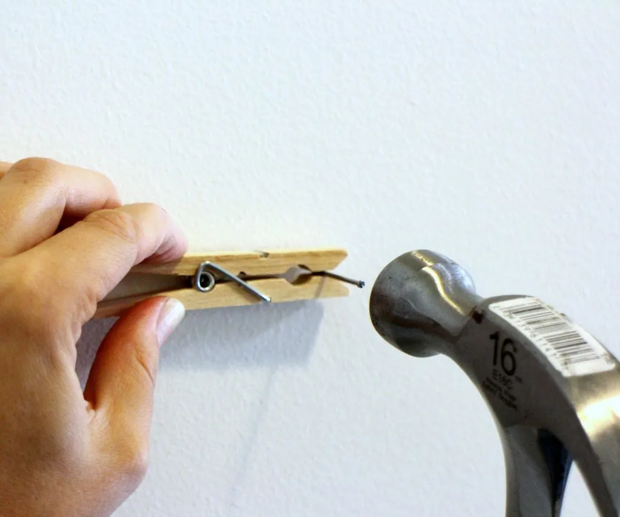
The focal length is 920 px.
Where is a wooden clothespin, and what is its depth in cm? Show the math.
Pixel: (234, 280)
Edge pixels: (98, 305), (362, 282)
Size in the image = √((362 − 98)² + (305 − 282)²) = 265 px
Actual size ≈ 7.6 cm
Distance = focal length × actual size / size in the image = 920 × 7.6 / 265 = 26.4 cm
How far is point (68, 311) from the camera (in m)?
0.217
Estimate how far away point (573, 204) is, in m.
0.313
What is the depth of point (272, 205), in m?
0.277
